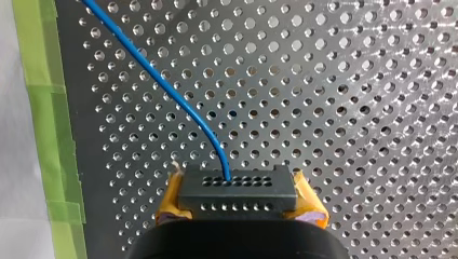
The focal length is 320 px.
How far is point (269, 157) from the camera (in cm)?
31.9
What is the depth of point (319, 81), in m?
0.292
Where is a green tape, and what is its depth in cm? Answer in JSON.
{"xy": [36, 13], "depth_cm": 29.5}
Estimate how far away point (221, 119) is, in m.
0.311
